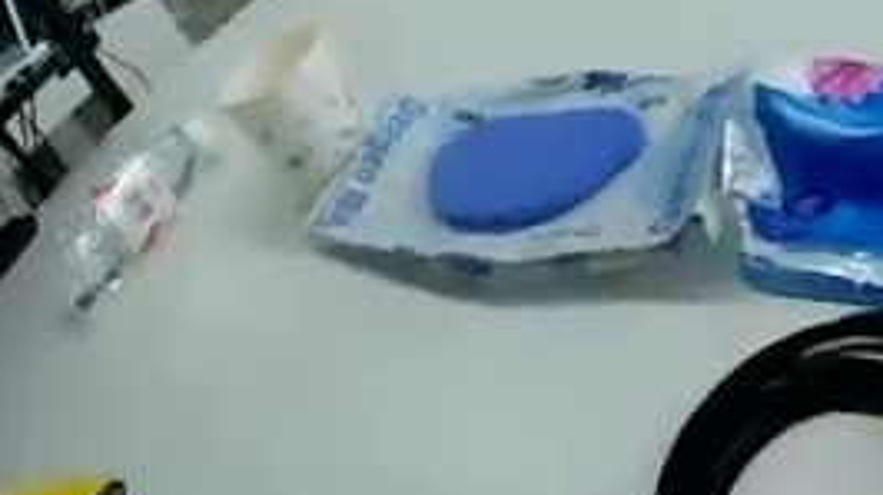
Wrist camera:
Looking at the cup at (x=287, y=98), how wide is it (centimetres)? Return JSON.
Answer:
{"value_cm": 5.8}
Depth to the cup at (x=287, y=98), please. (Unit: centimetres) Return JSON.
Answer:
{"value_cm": 33.9}
